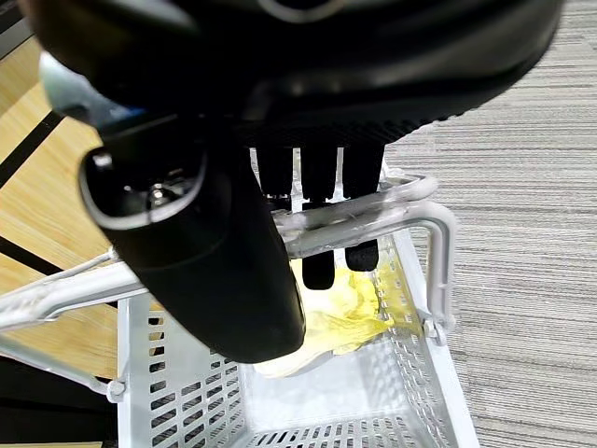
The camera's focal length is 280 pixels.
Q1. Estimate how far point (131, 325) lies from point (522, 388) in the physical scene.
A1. approx. 24.5 inches

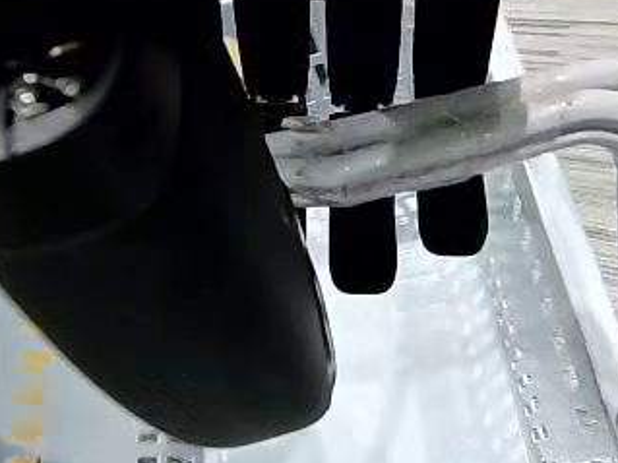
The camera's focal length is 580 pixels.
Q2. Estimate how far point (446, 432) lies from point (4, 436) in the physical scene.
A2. approx. 10.6 inches

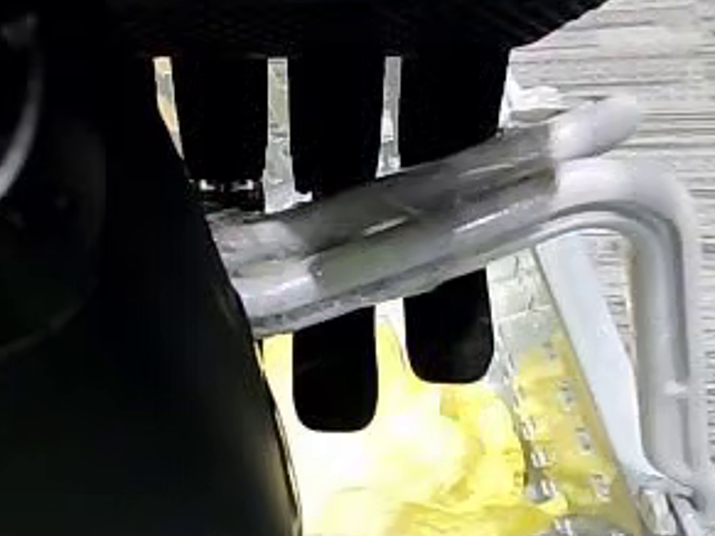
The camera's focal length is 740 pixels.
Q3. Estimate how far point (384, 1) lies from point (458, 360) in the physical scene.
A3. approx. 3.0 inches

